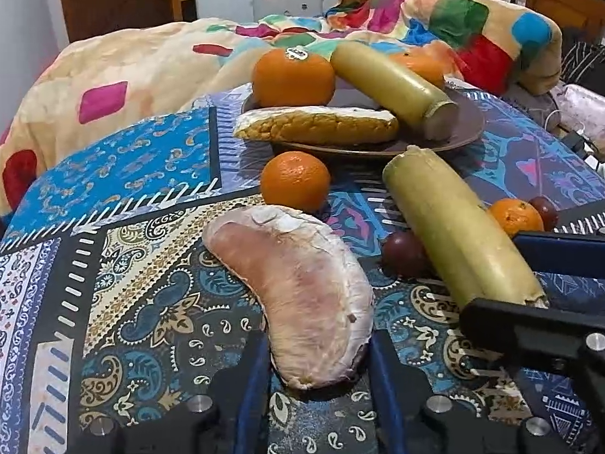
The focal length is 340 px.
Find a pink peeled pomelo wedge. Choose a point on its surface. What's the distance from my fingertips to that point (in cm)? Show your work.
Where the fingertips would meet: pixel (319, 343), depth ≈ 13.1 cm
Pink peeled pomelo wedge: pixel (298, 286), depth ≈ 12.8 cm
Ahead = object depth - fingertip depth = 12.8 - 13.1 = -0.3 cm
Right of the fingertips ≈ -0.8 cm
Down from the fingertips ≈ -2.3 cm
Total distance = √(ahead² + right² + down²) = √((-0.3)² + (-0.8)² + (-2.3)²) = 2.5 cm
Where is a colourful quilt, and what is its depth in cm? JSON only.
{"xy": [429, 24], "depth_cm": 64.4}
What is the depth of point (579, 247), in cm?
11.1
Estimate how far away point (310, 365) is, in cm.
11.1
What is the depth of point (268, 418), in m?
0.107
